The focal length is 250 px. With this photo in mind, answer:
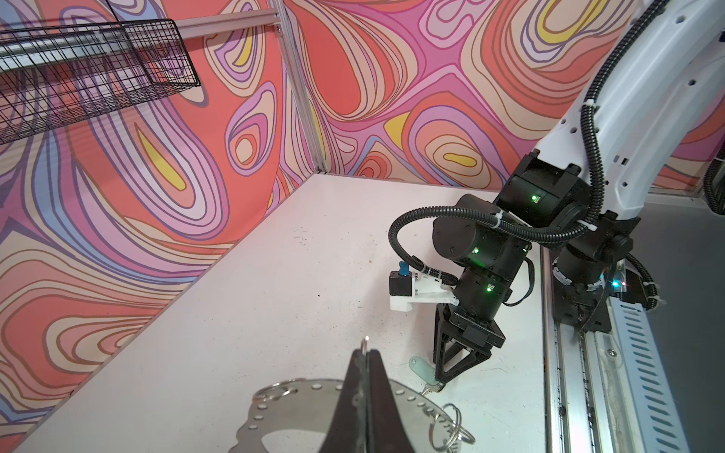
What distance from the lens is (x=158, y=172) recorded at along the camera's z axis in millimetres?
554

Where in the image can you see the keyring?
(276,390)

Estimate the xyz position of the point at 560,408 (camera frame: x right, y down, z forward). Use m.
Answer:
(0.253, 0.225, 0.327)

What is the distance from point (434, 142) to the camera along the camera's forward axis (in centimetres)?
75.1

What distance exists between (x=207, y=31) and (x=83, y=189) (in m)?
0.40

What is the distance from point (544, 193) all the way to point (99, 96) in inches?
28.34

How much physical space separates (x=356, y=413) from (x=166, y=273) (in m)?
0.70

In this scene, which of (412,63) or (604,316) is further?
(412,63)

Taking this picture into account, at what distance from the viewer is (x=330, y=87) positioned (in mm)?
804

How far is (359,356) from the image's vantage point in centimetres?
8.8

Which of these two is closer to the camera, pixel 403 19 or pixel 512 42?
pixel 512 42

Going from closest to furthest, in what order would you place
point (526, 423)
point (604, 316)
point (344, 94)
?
point (526, 423) → point (604, 316) → point (344, 94)

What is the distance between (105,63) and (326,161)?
625mm

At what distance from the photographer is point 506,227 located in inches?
10.03

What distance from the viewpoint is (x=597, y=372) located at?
346mm

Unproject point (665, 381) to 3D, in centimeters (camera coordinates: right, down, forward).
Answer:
(38.8, 19.2, 32.6)

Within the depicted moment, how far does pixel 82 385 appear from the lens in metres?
0.48

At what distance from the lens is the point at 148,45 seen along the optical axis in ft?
1.61
